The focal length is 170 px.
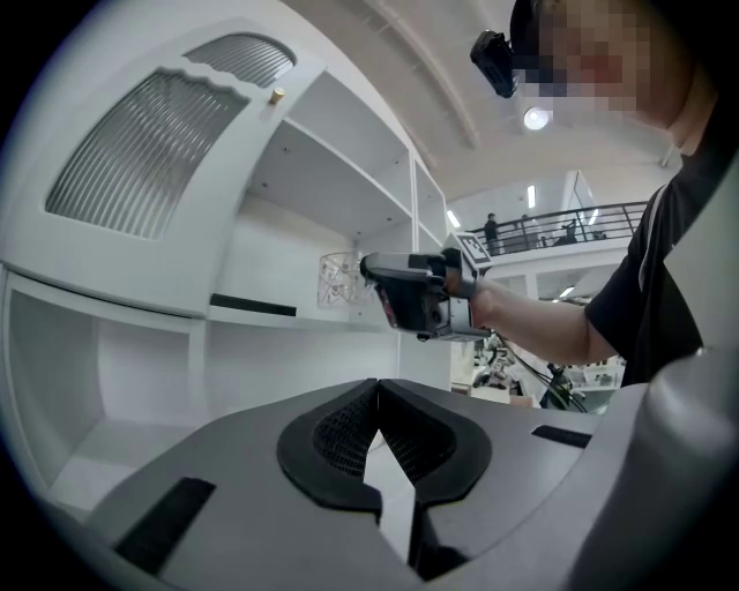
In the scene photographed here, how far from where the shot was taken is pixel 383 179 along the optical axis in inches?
23.33

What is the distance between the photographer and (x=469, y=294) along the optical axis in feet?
0.686

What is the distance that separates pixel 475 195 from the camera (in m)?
3.837

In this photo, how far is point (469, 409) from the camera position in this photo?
61 mm

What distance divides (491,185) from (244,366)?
5.337 metres

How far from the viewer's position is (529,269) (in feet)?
9.036

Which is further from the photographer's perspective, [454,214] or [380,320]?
[454,214]

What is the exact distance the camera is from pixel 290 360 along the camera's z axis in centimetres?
42.8

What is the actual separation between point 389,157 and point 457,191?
4449 millimetres

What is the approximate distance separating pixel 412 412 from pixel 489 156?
492.5cm

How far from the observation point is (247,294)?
0.361 m

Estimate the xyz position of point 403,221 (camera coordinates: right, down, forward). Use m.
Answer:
(0.087, -0.219, 0.489)

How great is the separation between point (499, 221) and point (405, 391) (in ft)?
15.747

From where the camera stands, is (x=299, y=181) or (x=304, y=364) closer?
(x=299, y=181)

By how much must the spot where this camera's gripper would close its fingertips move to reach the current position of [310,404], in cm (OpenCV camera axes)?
(-3.8, -0.1, -3.8)

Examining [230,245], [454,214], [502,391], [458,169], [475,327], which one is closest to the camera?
[475,327]

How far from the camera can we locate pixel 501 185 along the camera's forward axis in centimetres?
335.1

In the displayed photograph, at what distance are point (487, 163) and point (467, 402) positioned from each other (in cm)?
496.8

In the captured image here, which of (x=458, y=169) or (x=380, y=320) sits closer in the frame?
(x=380, y=320)

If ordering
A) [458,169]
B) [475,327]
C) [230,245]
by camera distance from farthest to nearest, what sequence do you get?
[458,169]
[230,245]
[475,327]

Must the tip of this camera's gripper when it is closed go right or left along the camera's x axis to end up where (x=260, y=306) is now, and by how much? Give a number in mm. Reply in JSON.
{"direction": "left", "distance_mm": 156}

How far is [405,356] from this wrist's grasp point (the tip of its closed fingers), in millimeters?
668

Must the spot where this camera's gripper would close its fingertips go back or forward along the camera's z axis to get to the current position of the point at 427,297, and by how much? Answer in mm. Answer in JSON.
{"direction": "forward", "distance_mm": 121}

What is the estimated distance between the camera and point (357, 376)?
0.590m

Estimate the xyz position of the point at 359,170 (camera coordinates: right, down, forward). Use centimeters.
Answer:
(-3.0, -26.4, 32.2)

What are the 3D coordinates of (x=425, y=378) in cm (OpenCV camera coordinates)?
(21.0, 34.0, 65.9)

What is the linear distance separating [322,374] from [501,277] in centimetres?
390.5
